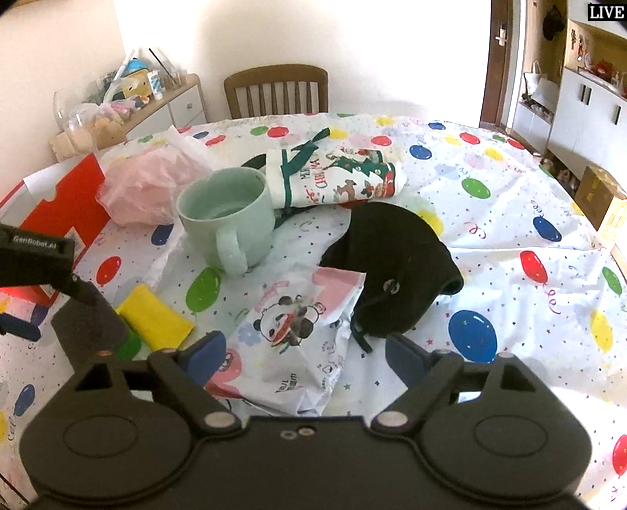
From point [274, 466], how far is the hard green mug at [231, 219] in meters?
0.191
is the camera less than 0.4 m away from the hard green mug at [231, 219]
Yep
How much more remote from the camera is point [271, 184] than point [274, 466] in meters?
0.256
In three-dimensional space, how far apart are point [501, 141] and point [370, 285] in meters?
0.480
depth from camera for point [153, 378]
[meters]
0.082
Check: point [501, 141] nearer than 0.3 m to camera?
Nope
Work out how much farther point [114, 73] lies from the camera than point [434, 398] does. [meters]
0.733
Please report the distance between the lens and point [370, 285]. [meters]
0.227
